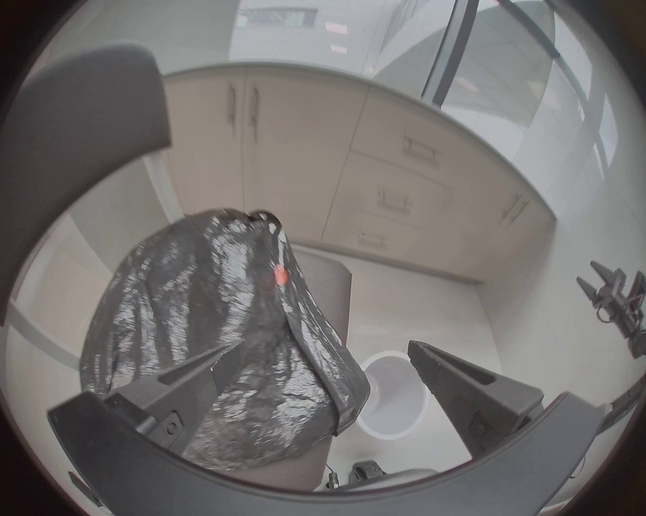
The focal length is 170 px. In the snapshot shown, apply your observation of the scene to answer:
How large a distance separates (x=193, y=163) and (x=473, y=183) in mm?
1124

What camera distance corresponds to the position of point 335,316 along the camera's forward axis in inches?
10.01

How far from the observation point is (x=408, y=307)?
0.840 m

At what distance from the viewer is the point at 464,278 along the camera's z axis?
1.032 meters

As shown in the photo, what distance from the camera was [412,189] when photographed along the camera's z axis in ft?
1.928

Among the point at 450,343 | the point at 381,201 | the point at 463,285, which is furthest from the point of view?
the point at 463,285

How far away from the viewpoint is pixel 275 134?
19.17 inches

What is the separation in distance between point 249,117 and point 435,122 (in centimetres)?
59.5

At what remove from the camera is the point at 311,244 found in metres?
0.941

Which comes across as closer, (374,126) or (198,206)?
(374,126)

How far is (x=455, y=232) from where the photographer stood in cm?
70.5

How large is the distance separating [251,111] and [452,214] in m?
0.863

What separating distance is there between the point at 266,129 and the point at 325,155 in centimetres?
21.6

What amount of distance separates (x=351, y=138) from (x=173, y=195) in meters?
0.850

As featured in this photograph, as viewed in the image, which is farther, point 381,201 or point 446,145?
point 381,201

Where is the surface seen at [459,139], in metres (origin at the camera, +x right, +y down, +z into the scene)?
(0.458, -0.402, 0.416)

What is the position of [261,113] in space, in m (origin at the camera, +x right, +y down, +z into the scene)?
(-0.195, -0.463, 0.433)

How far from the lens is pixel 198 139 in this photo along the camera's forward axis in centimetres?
47.9

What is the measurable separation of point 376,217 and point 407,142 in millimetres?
319

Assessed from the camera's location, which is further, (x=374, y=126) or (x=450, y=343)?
(x=450, y=343)

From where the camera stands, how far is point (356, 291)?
2.759 feet

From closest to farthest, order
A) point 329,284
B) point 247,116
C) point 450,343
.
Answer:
point 329,284
point 247,116
point 450,343

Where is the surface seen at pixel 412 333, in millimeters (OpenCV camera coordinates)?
(430, 358, 744)
